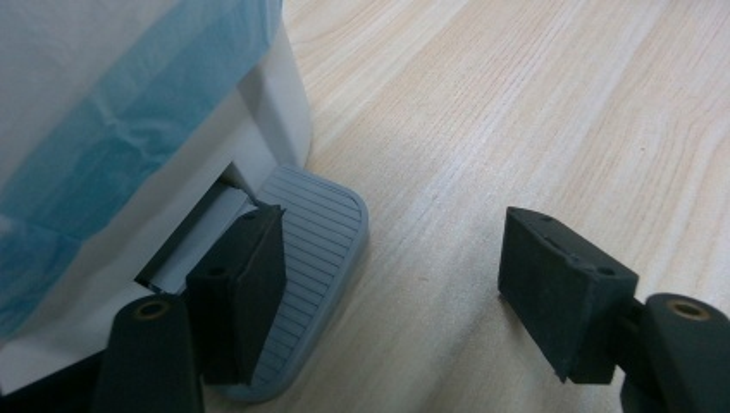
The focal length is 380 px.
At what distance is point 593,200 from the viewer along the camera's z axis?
120 millimetres

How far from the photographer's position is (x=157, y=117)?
6.8cm

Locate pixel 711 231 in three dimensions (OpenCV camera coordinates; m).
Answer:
(0.102, 0.007, 0.110)

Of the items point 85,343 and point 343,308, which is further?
point 343,308

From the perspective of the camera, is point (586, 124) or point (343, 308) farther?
point (586, 124)

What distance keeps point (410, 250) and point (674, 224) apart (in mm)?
80

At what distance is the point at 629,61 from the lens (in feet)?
0.499

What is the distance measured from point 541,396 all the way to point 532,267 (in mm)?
37

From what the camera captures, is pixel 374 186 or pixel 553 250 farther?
pixel 374 186

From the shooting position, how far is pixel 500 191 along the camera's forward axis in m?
0.127

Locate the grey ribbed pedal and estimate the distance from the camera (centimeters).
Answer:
(322, 233), 11.7 centimeters

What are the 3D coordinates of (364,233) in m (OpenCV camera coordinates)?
(0.000, 0.008, 0.118)

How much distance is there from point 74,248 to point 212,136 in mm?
43

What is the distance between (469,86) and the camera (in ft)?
0.516

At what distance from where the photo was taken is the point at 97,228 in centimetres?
6.9

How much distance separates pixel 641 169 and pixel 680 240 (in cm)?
2.7

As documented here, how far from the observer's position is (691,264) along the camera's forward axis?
105 mm

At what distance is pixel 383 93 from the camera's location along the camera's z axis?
0.536ft
